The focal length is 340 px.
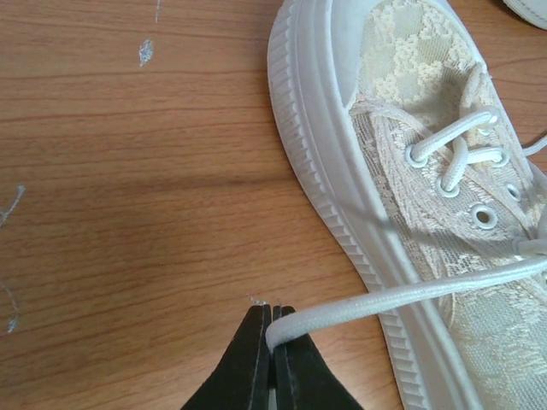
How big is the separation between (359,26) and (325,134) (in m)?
0.041

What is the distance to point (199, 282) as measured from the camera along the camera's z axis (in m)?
0.139

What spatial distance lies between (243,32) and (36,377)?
0.554ft

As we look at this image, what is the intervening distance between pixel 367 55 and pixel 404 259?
7.7 cm

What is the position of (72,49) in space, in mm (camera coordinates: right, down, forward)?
(-84, -66, 140)

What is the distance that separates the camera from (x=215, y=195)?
147 millimetres

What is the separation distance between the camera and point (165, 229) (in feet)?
0.454

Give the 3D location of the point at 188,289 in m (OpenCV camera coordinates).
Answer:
(-0.034, 0.034, 0.137)

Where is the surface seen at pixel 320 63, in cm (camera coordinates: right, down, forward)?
(1.9, -5.3, 12.3)

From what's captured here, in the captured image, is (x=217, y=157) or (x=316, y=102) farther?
(x=217, y=157)

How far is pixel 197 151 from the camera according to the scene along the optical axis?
148 mm

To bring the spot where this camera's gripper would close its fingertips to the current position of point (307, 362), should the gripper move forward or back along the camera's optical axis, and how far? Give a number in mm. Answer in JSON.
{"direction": "back", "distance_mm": 32}

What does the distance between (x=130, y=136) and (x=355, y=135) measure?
0.092 metres

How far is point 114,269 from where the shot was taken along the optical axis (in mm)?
130

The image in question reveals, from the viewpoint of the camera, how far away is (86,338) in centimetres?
12.3

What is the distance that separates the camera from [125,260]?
0.132 meters

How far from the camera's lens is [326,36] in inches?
4.81

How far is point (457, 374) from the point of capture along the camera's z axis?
11.7 centimetres

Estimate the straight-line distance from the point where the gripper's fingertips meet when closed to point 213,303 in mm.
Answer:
50

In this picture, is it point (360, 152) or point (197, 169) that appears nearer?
point (360, 152)

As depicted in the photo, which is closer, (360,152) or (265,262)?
(360,152)

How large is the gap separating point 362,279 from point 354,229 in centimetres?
3.7

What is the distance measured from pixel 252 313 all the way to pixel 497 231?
8.8 cm

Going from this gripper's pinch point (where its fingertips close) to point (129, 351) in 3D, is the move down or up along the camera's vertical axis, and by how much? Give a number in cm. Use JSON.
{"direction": "down", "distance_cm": 2.1}

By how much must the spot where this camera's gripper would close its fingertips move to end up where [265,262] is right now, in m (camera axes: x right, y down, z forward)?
(-0.003, -0.010, 0.053)
